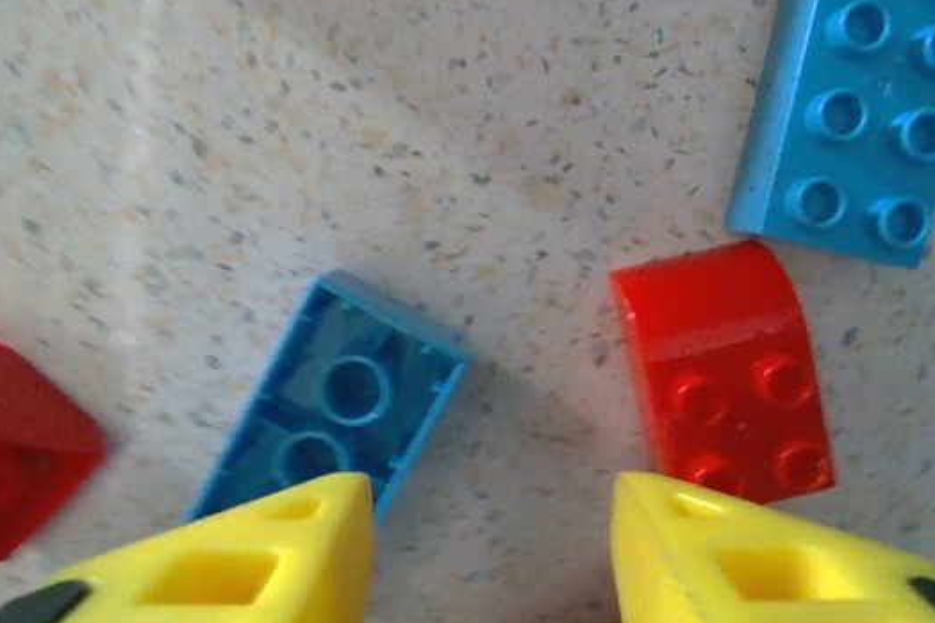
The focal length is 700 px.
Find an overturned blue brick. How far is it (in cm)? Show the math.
Location: (330, 411)
Edges: (256, 389), (409, 470)
Span in the image = sqrt((409 - 256)**2 + (470 - 389)**2) = 173 px
Real span ~ 3.2 cm
Depth = focal length * real span / span in the image = 700 * 3.2 / 173 = 12.9 cm
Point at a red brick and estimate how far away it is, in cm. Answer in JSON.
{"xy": [725, 370], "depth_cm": 12.9}
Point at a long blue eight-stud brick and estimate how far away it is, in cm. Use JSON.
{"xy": [871, 81], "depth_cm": 12.6}
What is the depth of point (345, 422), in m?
0.128
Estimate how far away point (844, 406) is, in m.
0.150
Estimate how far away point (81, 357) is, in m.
0.148
